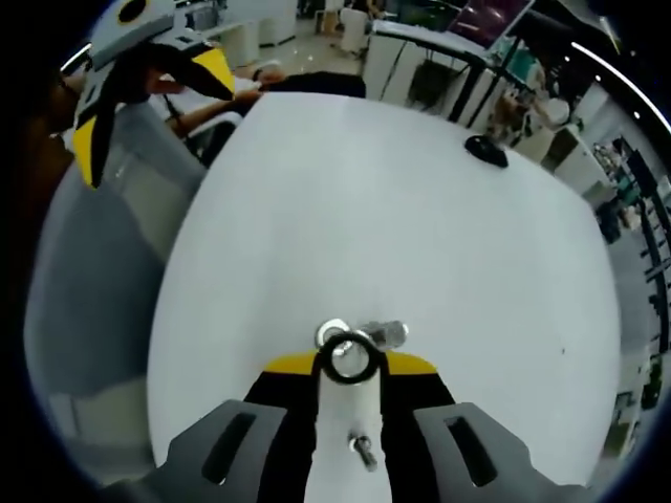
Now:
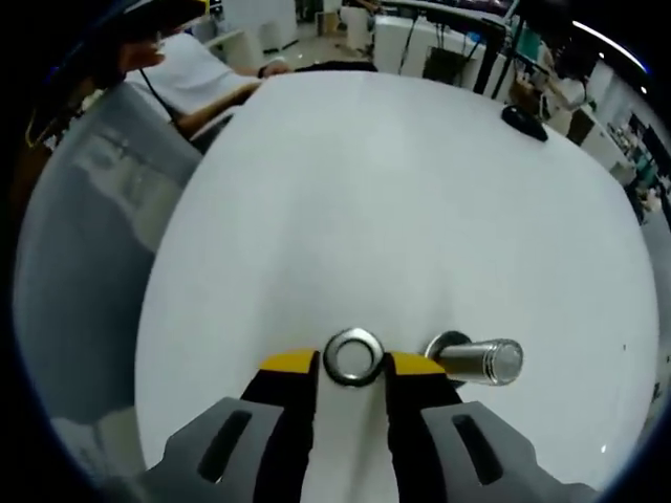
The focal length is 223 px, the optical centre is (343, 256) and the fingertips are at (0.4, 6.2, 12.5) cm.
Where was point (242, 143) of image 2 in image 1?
[241, 158]
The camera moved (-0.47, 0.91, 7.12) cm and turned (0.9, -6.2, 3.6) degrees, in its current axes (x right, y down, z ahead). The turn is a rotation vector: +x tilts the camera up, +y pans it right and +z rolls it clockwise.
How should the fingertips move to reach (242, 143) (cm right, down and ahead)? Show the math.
Same point in image 1: (241, 158)
Lens distortion: too large to triangulate
Estimated depth ~ 20.9 cm
Right of the camera ~ -11.4 cm
Down from the camera ~ -12.8 cm
From the fingertips = (right, down, depth) - fingertips = (-11.4, -12.8, 20.9) - (0.4, 6.2, 12.5) = (-11.8, -19.0, 8.4) cm
Would the fingertips close on that exact spot? no
